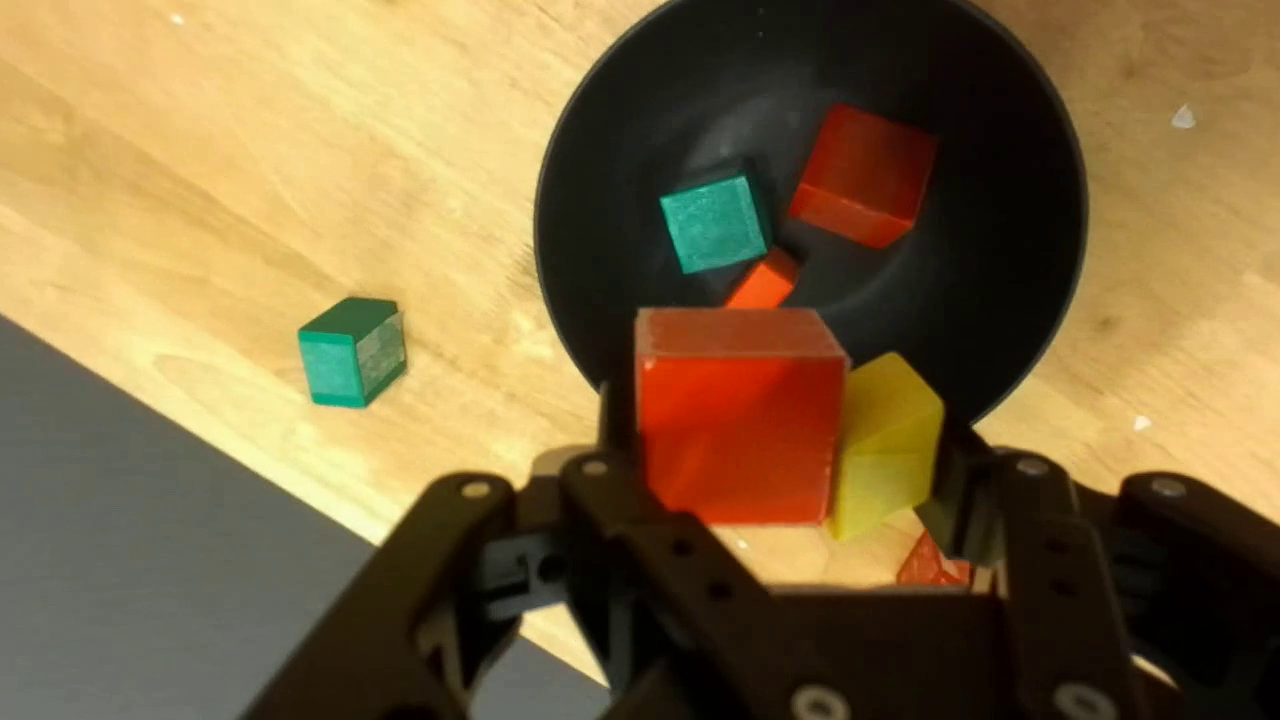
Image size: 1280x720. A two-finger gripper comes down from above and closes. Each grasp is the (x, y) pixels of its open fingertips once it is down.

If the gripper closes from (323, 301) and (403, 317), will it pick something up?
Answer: Yes

